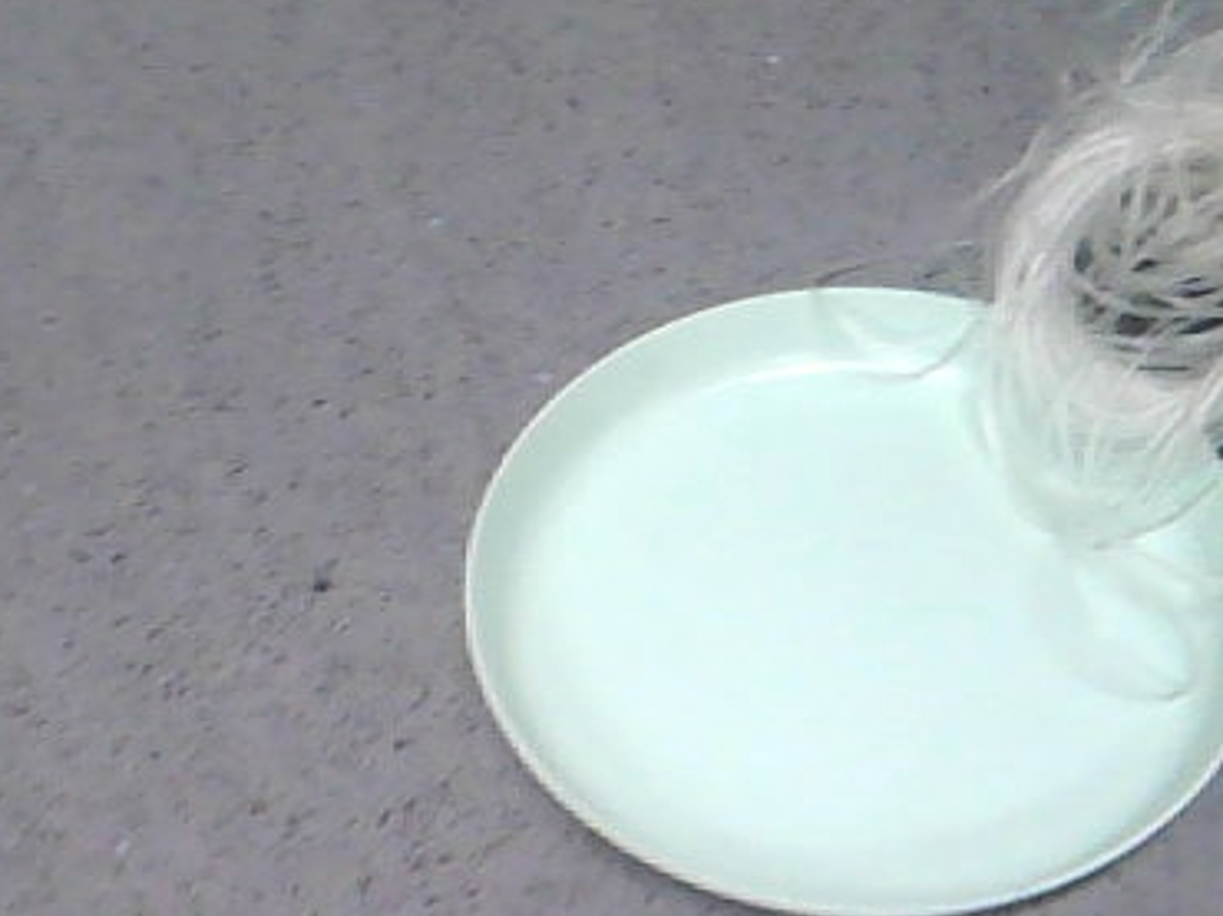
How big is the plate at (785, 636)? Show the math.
Physical size ≈ 18.2 cm
Edge pixels: (542, 411), (1174, 816)
Apparent size = √((1174 − 542)² + (816 − 411)²) = 751 px
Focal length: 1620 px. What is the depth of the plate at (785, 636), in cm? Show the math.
Distance from the camera = focal length × physical size / apparent size = 1620 × 18.2 / 751 = 39.3 cm
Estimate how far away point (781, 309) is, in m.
0.435
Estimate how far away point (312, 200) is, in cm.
50.9
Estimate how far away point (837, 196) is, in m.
0.484
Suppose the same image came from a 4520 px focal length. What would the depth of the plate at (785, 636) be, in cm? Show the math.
Distance from the camera = focal length × physical size / apparent size = 4520 × 18.2 / 751 = 109.5 cm
